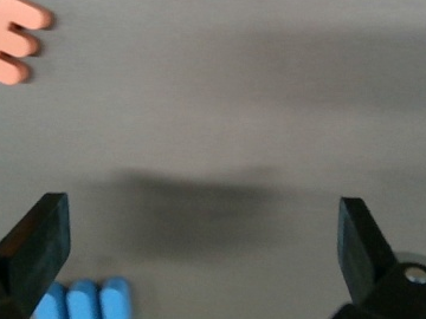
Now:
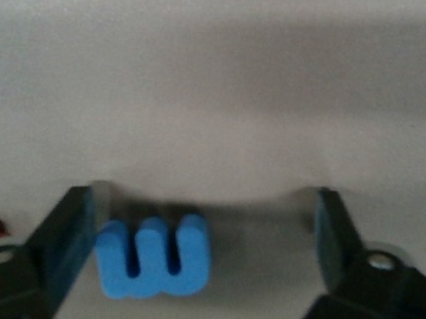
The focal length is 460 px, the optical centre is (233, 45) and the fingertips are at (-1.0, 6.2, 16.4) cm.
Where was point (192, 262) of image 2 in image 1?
[112, 318]
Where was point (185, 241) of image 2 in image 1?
[107, 301]
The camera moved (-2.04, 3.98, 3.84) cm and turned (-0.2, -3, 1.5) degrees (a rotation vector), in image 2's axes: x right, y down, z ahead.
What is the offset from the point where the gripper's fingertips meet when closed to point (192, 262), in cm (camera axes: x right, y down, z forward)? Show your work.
Same point in image 1: (112, 318)
Lens distortion: small
With the camera's turn undone = (112, 318) rotated by (0.2, 3, -1.5) degrees = (145, 315)
Shift in y = 315 - 262 = 53 px
Pixels from centre = 315 - 45 = 270 px
Depth = (focal length * move down - pixels from centre * move ahead) / shift = (460 * 3.98 - 270 * 3.84) / 53 = (1830.8 - 1036.8) / 53 = 794 / 53 = 15.0 cm
Right of the camera = (x - centre x) * depth / focal length = (192 - 233) * 15.0 / 460 = -1.3 cm
Down from the camera = (y - centre y) * depth / focal length = (262 - 45) * 15.0 / 460 = 7.1 cm
Offset = (right, down, depth) - fingertips = (-1.3, 7.1, 15.0) - (-1.0, 6.2, 16.4) = (-0.3, 0.9, -1.4) cm
Between the fingers? yes
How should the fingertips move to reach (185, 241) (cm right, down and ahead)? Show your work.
Same point in image 1: (107, 301)
Lens distortion: small
With the camera's turn undone = (107, 301) rotated by (0.2, 3, -1.5) degrees = (139, 299)
Shift in y = 299 - 241 = 58 px
Pixels from centre = 299 - 45 = 254 px
Depth = (focal length * move down - pixels from centre * move ahead) / shift = (460 * 3.98 - 254 * 3.84) / 58 = (1830.8 - 975.36) / 58 = 855.44 / 58 = 14.7 cm
Right of the camera = (x - centre x) * depth / focal length = (185 - 233) * 14.7 / 460 = -1.5 cm
Down from the camera = (y - centre y) * depth / focal length = (241 - 45) * 14.7 / 460 = 6.3 cm
Offset = (right, down, depth) - fingertips = (-1.5, 6.3, 14.7) - (-1.0, 6.2, 16.4) = (-0.5, 0.1, -1.7) cm
Between the fingers? yes
